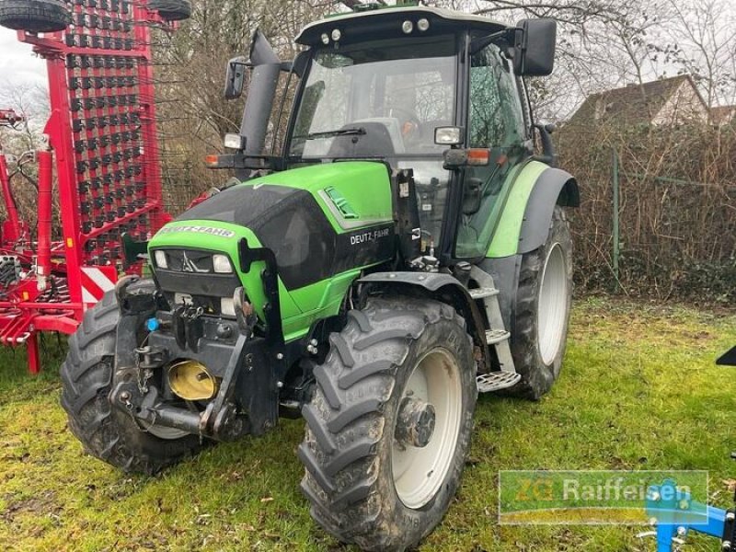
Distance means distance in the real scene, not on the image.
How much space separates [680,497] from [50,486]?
3.11 m

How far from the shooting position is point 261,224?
107 inches

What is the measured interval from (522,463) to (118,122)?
393 centimetres

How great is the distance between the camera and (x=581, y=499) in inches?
126

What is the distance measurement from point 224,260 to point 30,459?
2152 millimetres

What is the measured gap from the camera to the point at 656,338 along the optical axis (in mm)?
5875

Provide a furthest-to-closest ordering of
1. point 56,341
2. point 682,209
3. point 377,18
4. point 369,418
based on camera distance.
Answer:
point 682,209
point 56,341
point 377,18
point 369,418

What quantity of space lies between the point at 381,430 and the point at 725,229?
6.15 metres

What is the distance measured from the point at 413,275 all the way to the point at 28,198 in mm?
8499

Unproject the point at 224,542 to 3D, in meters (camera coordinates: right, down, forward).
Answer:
(-0.66, 1.23, 2.89)

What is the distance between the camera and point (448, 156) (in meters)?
3.20

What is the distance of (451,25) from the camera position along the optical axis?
3473 millimetres

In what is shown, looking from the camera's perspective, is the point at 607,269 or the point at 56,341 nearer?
the point at 56,341

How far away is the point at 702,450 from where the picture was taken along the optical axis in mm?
3559

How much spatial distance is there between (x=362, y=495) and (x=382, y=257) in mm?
1316

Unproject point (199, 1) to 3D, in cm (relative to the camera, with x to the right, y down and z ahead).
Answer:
(-242, -393, 898)

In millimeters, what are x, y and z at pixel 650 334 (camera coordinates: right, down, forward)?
(2710, 560, 6012)

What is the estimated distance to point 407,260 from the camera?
133 inches

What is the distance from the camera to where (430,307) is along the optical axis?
2887mm

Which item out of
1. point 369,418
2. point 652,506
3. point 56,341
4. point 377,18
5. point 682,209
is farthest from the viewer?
point 682,209

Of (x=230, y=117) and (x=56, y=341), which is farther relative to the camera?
(x=230, y=117)

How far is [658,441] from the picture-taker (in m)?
3.71

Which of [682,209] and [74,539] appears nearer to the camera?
[74,539]
